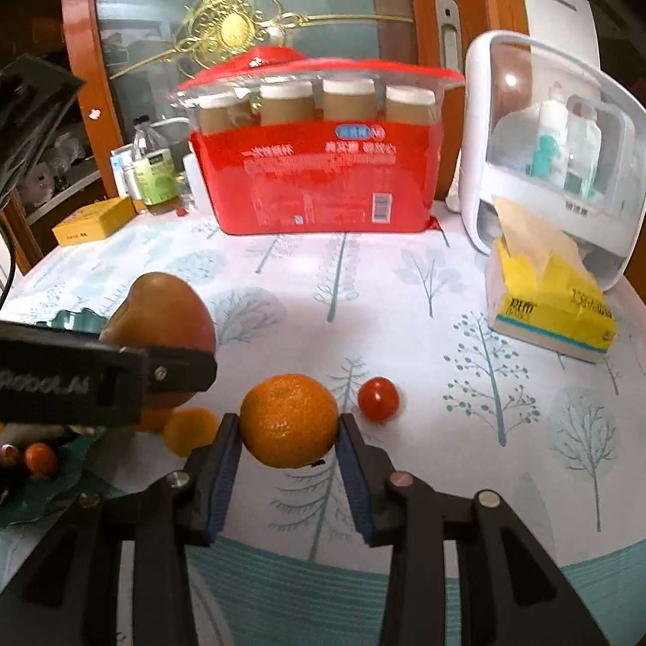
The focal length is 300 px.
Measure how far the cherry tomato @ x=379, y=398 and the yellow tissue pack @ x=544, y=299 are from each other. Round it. approx 17 cm
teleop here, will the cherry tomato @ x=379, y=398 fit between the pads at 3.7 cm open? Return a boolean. True
